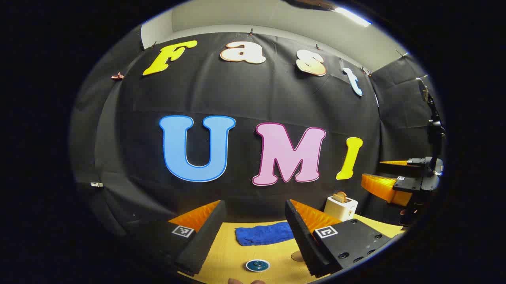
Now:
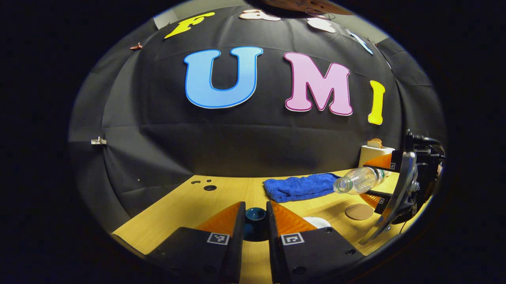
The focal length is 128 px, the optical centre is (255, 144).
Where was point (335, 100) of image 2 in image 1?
[301, 170]
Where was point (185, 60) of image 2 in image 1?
[161, 124]
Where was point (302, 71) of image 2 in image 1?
[272, 147]
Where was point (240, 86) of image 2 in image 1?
[212, 164]
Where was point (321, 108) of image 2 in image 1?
[286, 180]
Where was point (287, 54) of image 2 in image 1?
[259, 127]
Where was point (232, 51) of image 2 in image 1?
[204, 121]
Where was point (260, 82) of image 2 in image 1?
[230, 159]
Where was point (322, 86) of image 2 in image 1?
[291, 159]
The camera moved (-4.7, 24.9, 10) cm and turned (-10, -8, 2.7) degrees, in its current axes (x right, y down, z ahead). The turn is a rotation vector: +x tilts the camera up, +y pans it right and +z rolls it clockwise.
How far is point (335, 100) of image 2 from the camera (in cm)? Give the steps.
Match in image 1: (301, 170)
Lens distortion: too large to triangulate
Estimated depth: about 45.7 cm
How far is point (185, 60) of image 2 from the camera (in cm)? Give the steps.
Match in image 1: (161, 124)
Lens distortion: too large to triangulate
Estimated depth: about 36.2 cm
